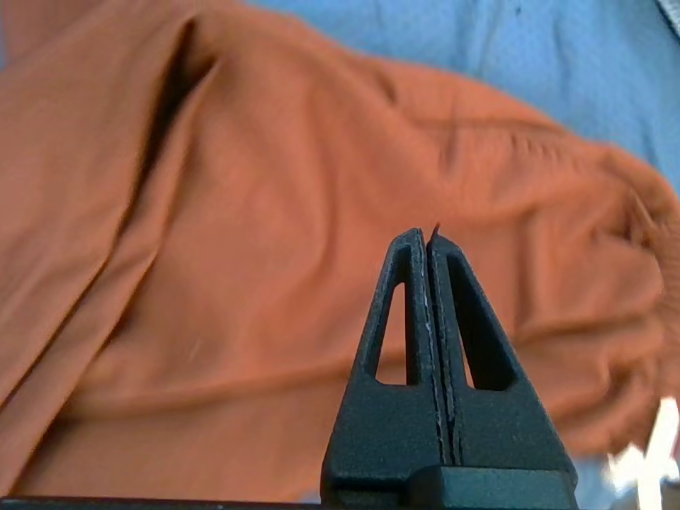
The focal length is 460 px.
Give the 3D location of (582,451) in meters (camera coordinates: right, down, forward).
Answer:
(0.137, 0.111, 0.244)

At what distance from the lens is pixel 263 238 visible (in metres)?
0.19

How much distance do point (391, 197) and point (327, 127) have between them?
0.04m

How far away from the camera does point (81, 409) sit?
0.601 feet

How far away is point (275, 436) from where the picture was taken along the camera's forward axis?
201 millimetres

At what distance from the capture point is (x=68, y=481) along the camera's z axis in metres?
0.18

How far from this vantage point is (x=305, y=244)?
0.645 ft

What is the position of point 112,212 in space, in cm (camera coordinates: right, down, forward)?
(-8.3, -1.5, 17.7)

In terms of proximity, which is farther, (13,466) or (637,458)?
(637,458)

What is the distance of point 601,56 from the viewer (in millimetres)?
278

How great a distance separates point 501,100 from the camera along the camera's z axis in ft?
0.76

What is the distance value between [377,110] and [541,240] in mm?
111

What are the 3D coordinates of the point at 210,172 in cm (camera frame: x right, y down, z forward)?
(-5.0, -3.2, 18.3)

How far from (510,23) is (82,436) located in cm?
29.7

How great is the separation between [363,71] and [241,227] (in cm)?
8.7

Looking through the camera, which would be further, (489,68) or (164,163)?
(489,68)

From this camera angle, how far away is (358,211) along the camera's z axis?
208mm

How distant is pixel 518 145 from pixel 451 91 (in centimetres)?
4.4

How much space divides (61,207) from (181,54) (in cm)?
7.1

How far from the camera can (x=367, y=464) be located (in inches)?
2.68

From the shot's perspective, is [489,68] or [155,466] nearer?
[155,466]
